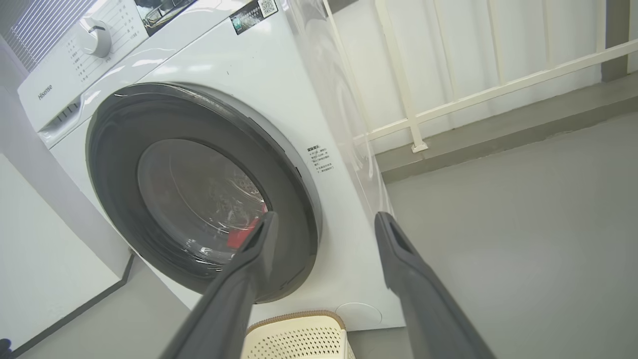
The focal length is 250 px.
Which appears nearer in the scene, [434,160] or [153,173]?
[153,173]

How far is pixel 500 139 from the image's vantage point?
1037 mm

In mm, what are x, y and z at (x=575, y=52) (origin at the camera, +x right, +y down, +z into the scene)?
(1138, -647, 1004)

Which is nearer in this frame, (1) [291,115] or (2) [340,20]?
(1) [291,115]

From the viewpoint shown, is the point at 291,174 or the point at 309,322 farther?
the point at 309,322

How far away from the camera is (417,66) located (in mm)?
1172

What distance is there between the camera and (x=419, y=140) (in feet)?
4.11

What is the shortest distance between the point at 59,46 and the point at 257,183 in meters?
0.42

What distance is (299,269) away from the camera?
46.4 centimetres

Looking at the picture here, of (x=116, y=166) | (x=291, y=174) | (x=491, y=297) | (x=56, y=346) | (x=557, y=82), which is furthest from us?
(x=56, y=346)

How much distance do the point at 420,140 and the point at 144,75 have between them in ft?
3.91

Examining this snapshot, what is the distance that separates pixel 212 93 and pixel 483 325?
2.299ft

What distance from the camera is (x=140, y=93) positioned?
1.140 ft

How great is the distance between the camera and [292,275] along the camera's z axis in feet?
1.57

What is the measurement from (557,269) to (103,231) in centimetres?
240.2

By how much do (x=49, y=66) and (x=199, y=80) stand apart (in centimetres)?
31.5

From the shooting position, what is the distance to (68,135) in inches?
18.62

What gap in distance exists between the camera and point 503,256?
0.64m

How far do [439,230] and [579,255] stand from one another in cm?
34.8

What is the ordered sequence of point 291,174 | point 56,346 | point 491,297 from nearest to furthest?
point 291,174 < point 491,297 < point 56,346

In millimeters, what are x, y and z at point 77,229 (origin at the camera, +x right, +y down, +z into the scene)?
(-1470, 190, 1442)

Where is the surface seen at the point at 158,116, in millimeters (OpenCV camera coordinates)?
(-248, -127, 375)

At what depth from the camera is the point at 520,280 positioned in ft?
1.86
